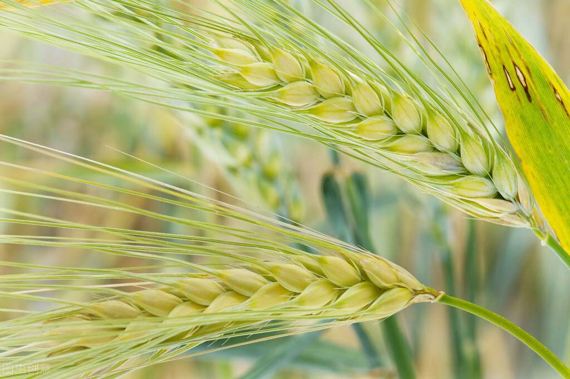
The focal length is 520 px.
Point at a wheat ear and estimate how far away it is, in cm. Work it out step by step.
Location: (240, 302)
Endpoints: (38, 339), (437, 293)
Size in the image = √((437 - 38)² + (339 - 293)²) = 402 px
Actual size ≈ 7.4 cm
Depth = focal length × actual size / size in the image = 520 × 7.4 / 402 = 9.6 cm
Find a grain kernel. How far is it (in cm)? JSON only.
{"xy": [241, 280], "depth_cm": 9.6}
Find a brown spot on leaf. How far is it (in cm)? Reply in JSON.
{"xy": [522, 81], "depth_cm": 9.8}
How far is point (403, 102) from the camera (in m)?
0.098
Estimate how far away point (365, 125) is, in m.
0.098
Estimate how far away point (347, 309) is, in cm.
9.4
